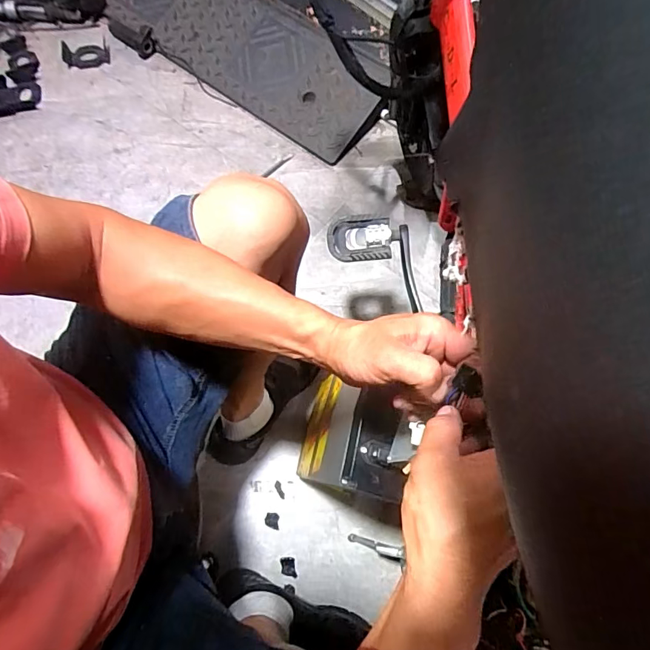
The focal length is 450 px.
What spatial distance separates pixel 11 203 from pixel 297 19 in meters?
1.018

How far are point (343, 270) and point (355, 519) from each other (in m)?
0.489

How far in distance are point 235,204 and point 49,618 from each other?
0.358 m

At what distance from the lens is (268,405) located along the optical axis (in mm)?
728

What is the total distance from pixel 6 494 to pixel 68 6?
4.347 feet

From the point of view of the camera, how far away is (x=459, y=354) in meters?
0.357

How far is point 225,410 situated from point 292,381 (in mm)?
143

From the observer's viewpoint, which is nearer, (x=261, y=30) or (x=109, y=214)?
(x=109, y=214)

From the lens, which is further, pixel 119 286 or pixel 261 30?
pixel 261 30

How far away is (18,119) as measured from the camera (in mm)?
1042

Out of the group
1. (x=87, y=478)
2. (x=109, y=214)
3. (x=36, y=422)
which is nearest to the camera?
(x=36, y=422)

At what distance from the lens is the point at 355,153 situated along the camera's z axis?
1.029 metres

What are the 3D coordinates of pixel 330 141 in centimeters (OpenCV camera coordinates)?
(1.2, -41.9, 102.0)

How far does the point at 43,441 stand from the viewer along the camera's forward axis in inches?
12.66

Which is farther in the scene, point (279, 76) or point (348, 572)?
point (279, 76)

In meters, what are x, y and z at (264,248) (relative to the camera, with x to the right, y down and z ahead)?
(-0.061, -0.076, 0.444)

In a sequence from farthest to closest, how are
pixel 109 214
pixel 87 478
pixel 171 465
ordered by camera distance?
pixel 171 465 > pixel 109 214 > pixel 87 478

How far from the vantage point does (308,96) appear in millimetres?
1031

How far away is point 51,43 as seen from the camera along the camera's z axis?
1.113 metres

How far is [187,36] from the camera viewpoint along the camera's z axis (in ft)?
3.673

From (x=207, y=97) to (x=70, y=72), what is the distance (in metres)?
0.349

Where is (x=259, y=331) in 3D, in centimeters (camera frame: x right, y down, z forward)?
(-5.8, 0.6, 39.6)

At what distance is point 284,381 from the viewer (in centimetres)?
78.6
